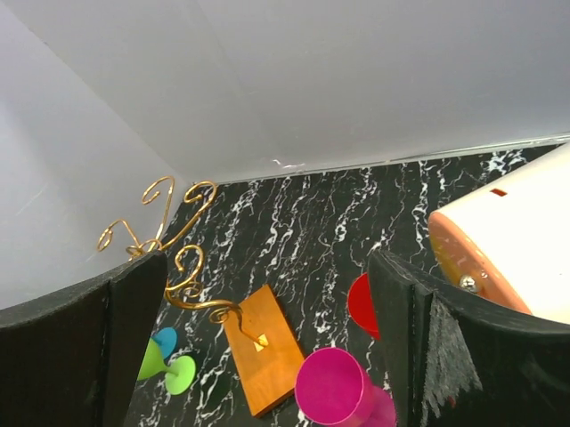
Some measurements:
(1) What's the depth of the spot at (294, 61) in this frame, in m? Digits only.
Solution: 0.684
(2) What's the depth of the spot at (467, 157) in this frame, in m? Digits only.
Solution: 0.687
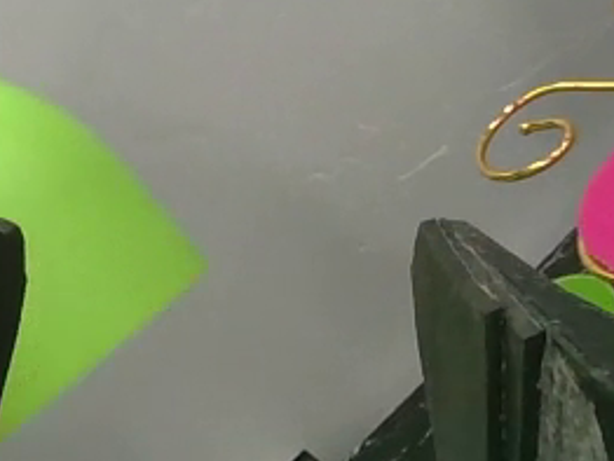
(3) What's the depth of the spot at (59, 64) in this frame, in m? Digits only.
Solution: 0.732
(4) What's the depth of the spot at (125, 232) in this frame, in m? Digits only.
Solution: 0.248
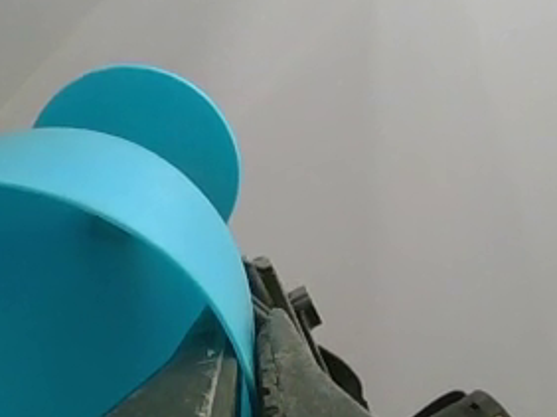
(5) What's the depth of the spot at (275, 352) in this frame, in m? Digits only.
Solution: 0.113
(6) What's the depth of the spot at (356, 253) in this frame, in m? Digits only.
Solution: 0.860
